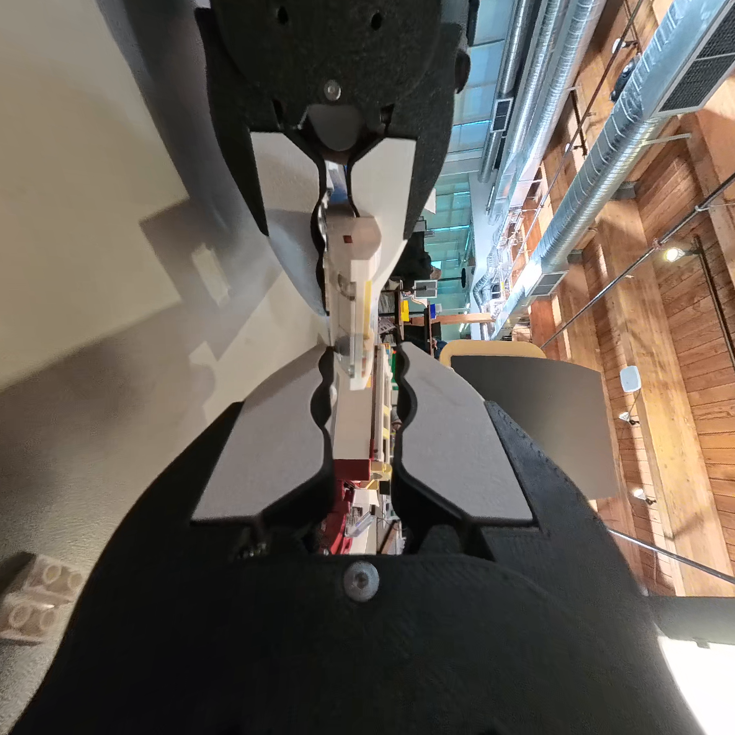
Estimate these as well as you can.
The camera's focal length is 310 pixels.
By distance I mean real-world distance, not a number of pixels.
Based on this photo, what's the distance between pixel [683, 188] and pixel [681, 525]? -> ~307 cm.
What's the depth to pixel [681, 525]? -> ~269 cm.
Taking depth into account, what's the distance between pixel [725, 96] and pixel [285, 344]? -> ~396 cm.
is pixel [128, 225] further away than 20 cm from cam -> No.
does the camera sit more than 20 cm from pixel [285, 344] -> Yes.
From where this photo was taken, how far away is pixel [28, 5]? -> ~9 cm.
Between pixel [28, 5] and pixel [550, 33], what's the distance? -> ~617 cm.
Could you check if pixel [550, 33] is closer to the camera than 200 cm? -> No.
